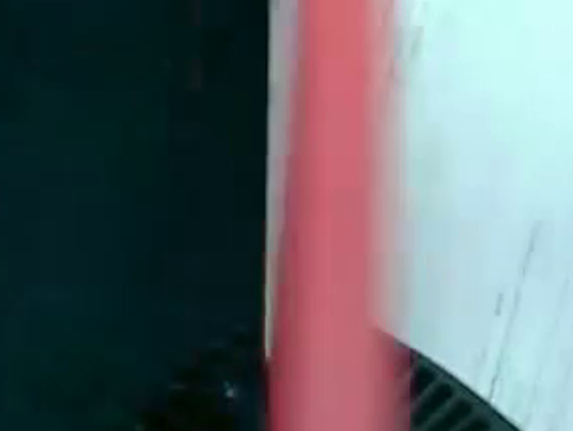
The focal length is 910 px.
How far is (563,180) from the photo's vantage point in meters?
0.110

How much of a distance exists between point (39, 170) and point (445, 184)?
0.049 meters

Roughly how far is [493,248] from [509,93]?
0.021 meters

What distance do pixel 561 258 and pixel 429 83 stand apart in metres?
0.030

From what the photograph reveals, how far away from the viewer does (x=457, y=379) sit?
11.4 centimetres

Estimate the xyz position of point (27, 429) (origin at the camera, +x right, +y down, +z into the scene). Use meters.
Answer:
(-0.036, 0.030, 0.129)

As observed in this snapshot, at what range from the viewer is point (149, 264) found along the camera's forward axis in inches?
4.59

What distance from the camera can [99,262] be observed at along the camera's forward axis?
11.6cm

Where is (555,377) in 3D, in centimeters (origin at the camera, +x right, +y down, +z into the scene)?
(3.7, 2.2, 12.3)

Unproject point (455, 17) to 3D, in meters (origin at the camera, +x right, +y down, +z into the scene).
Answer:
(0.019, -0.022, 0.101)

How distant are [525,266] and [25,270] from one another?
0.063m

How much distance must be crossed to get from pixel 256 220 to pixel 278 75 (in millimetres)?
19

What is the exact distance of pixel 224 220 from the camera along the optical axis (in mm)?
114

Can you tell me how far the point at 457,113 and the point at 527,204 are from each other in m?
0.015

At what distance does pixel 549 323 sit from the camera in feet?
0.390

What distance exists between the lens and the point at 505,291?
117 mm

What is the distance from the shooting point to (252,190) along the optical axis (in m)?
0.112

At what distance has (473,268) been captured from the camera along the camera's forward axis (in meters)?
0.115
